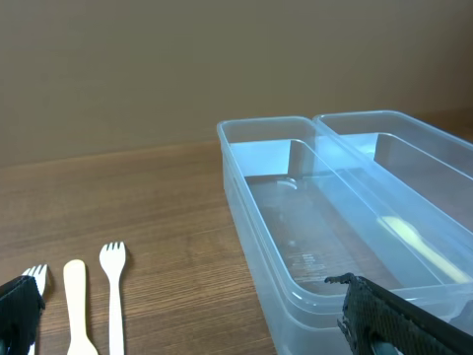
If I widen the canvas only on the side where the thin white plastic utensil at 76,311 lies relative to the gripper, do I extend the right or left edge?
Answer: left
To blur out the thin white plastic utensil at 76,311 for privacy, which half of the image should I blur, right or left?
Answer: left
